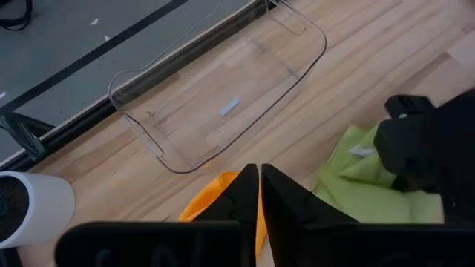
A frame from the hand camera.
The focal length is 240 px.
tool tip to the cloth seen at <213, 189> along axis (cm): 19.4
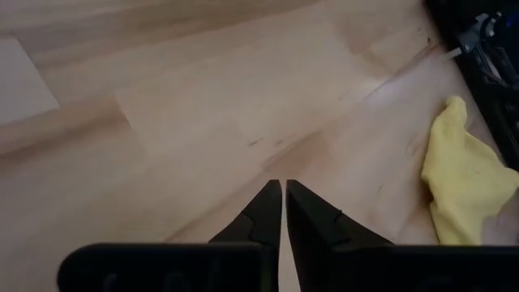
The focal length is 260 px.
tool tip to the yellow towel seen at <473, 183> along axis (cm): 17.4
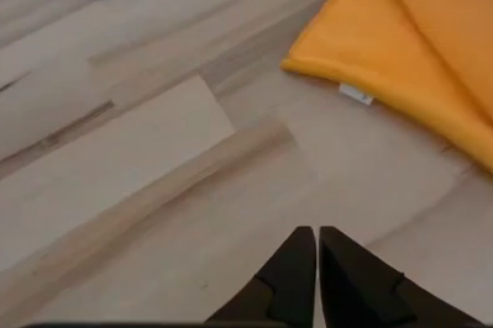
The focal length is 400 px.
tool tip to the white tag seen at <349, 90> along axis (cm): 14.2
